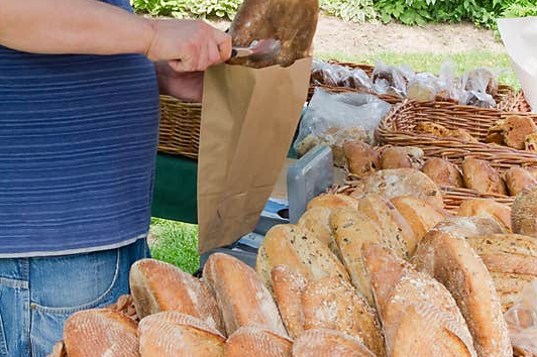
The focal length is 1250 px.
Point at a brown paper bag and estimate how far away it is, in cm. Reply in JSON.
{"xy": [243, 144], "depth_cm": 194.2}
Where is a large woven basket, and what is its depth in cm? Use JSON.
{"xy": [480, 126], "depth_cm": 285.9}
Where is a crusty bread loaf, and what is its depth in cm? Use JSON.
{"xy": [471, 302], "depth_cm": 149.0}
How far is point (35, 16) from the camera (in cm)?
162.5
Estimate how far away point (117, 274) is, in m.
1.89
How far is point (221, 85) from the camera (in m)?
1.91
